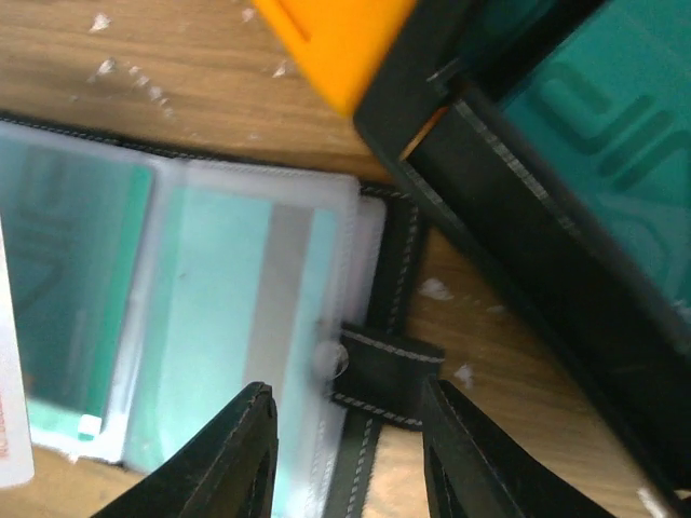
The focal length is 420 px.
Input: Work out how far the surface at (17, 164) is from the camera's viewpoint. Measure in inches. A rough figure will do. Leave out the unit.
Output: 5
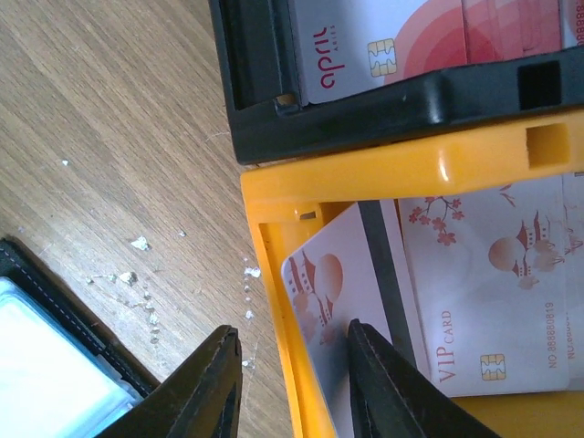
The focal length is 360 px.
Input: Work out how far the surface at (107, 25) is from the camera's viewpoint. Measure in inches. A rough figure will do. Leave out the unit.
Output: 5
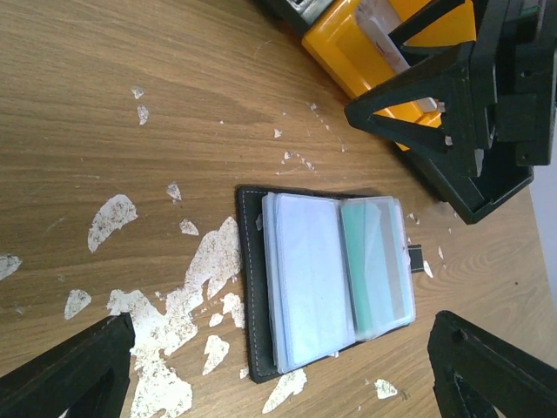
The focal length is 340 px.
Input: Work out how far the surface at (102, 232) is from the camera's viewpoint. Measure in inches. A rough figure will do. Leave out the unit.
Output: 6
